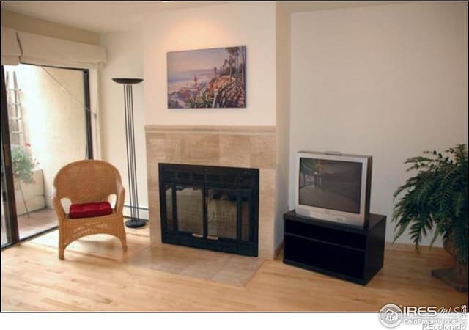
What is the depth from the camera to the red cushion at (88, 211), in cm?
300.8
